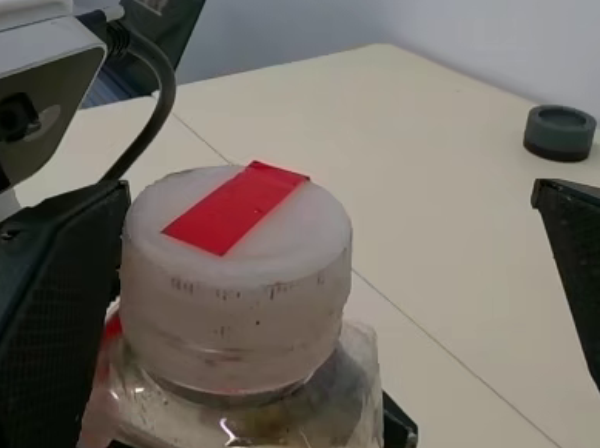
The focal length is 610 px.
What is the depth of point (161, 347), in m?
0.10
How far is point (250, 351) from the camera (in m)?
0.09
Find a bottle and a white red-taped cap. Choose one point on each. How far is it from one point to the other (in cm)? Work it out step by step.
Bottle: pixel (239, 379), depth ≈ 9.4 cm
White red-taped cap: pixel (239, 322), depth ≈ 9.0 cm
Offset in the image plane ≈ 1.0 cm
Depth offset = 9.4 − 9.0 = 0.4 cm
Straight-line distance = √(offset in the image plane² + depth offset²) = √(1.0² + 0.4²) = 1.1 cm
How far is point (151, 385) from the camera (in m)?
0.10
